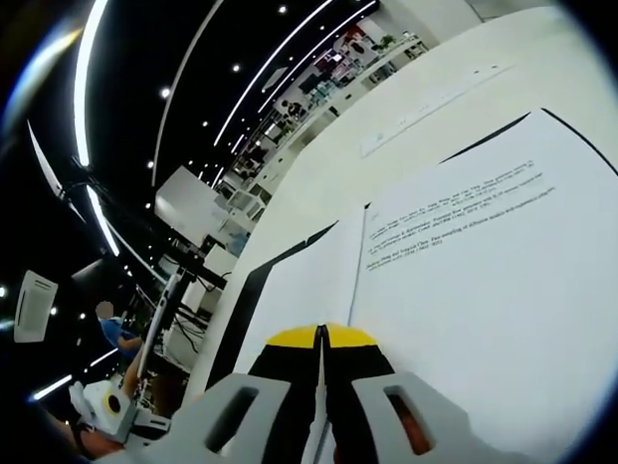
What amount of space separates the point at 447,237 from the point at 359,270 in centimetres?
6.9

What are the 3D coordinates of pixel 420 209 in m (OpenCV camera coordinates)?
(0.079, -0.016, 0.135)

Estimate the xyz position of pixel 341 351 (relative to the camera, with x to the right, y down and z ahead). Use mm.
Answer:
(13, 51, 78)

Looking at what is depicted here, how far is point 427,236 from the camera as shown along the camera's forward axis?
0.117 metres

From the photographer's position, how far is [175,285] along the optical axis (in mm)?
377

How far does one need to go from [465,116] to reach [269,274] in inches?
13.37

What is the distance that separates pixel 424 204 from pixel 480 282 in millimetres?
75

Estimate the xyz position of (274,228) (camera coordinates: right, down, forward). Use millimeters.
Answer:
(-77, -8, 464)

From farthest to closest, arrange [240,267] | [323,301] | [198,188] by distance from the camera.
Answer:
[198,188], [240,267], [323,301]

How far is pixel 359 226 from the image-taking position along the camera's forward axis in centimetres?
18.7

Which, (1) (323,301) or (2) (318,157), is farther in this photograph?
(2) (318,157)

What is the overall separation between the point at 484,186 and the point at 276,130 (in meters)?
5.837

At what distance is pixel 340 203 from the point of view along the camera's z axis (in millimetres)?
270

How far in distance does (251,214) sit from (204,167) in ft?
9.758

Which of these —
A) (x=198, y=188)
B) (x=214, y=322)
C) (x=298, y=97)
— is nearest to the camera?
(x=214, y=322)

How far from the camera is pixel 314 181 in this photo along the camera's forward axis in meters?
0.434

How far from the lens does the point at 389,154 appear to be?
0.243 meters

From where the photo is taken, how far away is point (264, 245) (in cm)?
44.8

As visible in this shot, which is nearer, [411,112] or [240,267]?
[411,112]

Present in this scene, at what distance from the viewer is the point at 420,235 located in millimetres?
122

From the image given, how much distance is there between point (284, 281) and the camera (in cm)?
25.6

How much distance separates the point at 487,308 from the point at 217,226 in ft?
14.902

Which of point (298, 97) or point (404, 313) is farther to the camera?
point (298, 97)
